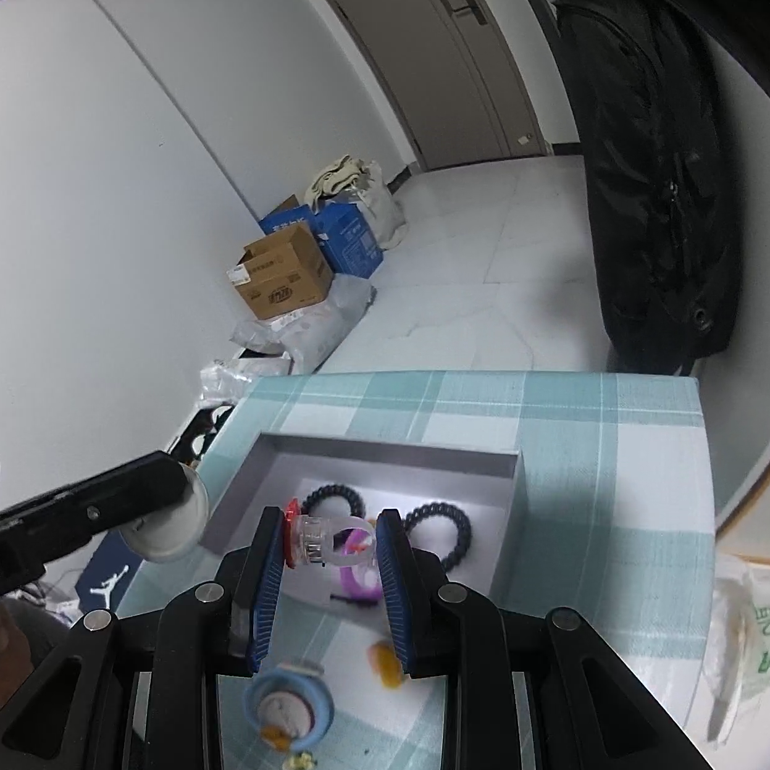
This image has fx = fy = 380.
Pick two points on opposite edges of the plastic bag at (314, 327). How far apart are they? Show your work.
Real span ≈ 40.0 cm
Opposite edges: (265, 352), (373, 298)
Span in the image = √((373 - 265)² + (352 - 298)²) = 121 px
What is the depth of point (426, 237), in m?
1.403
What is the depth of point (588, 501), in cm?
18.6
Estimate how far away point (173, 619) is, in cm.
6.5
